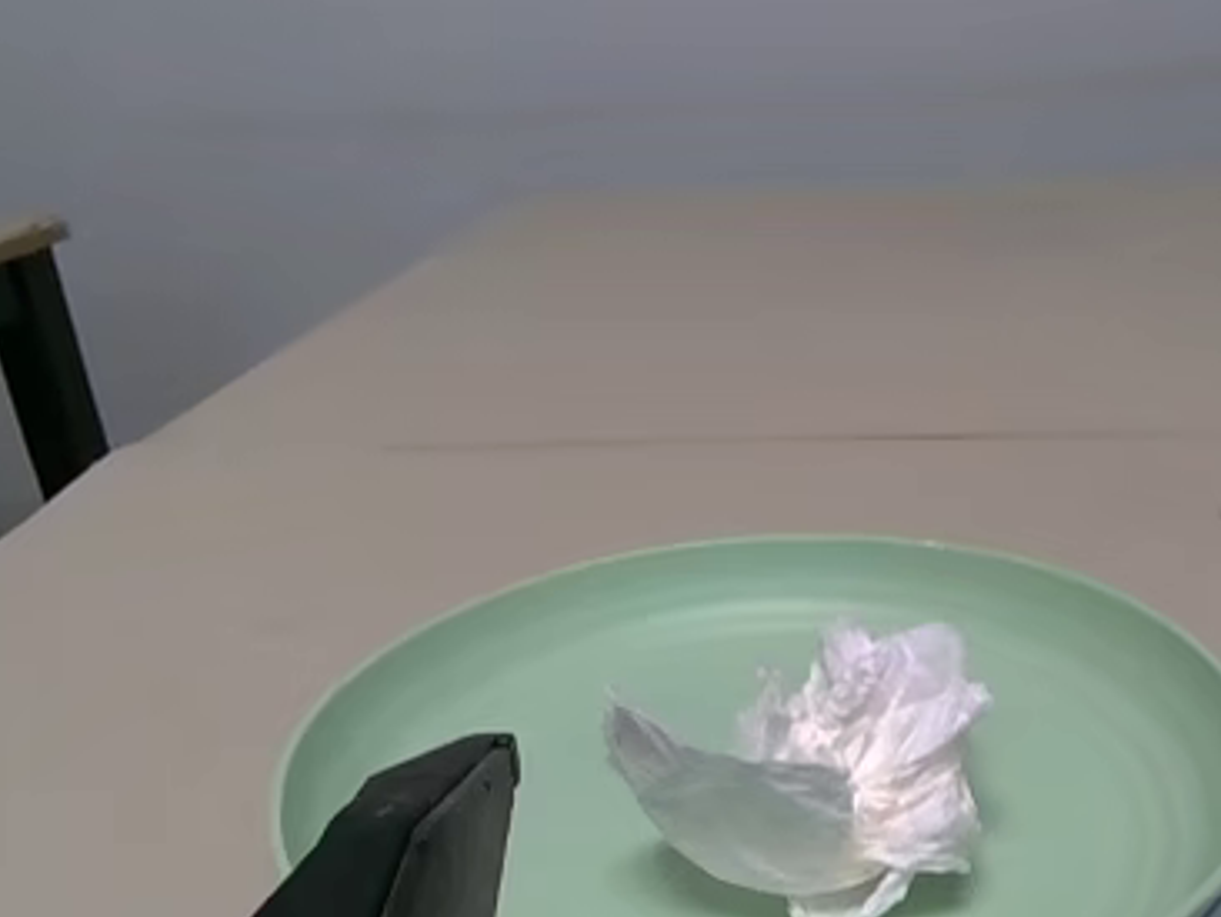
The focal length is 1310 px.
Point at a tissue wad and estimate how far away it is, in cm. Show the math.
Position in the image: (839, 798)
Edge pixels: (670, 841), (963, 740)
Apparent size = sqrt((963 - 670)**2 + (841 - 740)**2) = 310 px
True size ~ 5.4 cm
Depth = focal length * true size / apparent size = 1310 * 5.4 / 310 = 22.8 cm
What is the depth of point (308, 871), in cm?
9.2
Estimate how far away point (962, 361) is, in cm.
58.4
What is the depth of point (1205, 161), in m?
1.384
